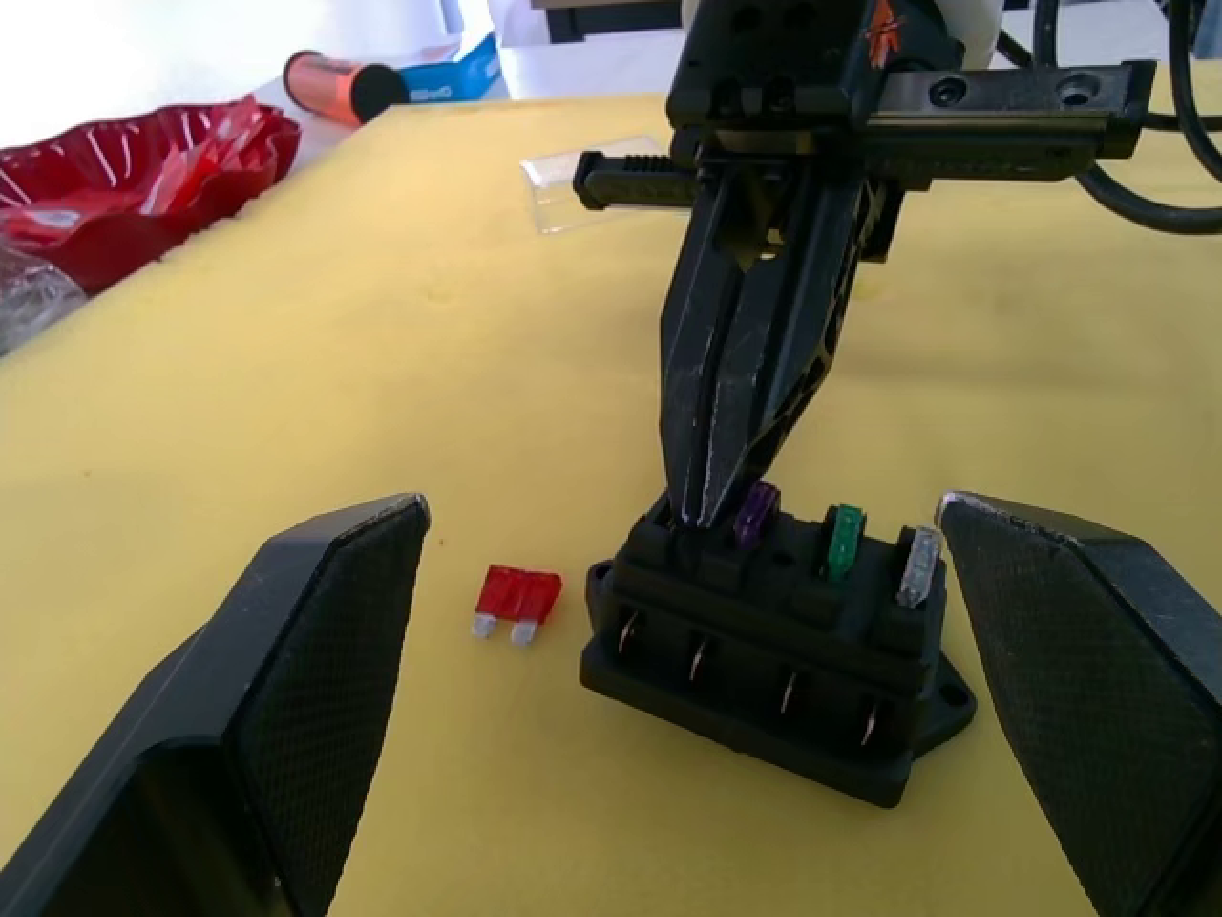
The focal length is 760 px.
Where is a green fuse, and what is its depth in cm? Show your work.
Location: (850, 520)
Edge pixels: (837, 580), (852, 508)
Apparent span = sqrt((852 - 837)^2 + (580 - 508)^2) = 74 px
True span ≈ 1.4 cm
Distance from the camera = focal length * true span / apparent span = 760 * 1.4 / 74 = 14.4 cm
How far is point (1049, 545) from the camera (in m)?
0.08
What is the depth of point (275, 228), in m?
0.41
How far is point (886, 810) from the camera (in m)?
0.14
